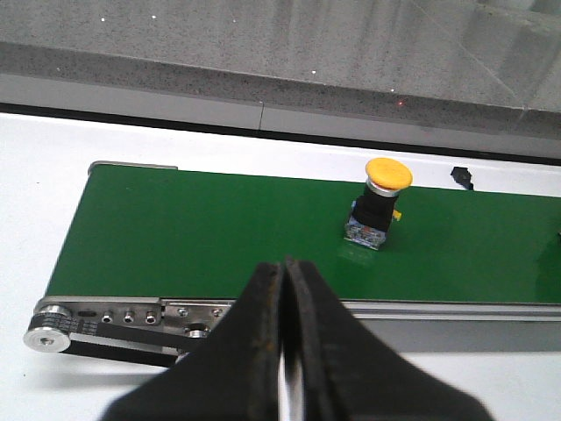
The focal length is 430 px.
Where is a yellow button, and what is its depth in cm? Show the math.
Pixel: (387, 173)
Endpoints: (365, 167), (412, 179)
Size in pixels = sqrt((412 - 365)^2 + (179 - 167)^2) = 49 px
True size ≈ 3.8 cm
Distance = focal length * true size / size in pixels = 430 * 3.8 / 49 = 33.3 cm
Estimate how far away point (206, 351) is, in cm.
7.2
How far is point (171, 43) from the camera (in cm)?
58.2
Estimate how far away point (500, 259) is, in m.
0.40
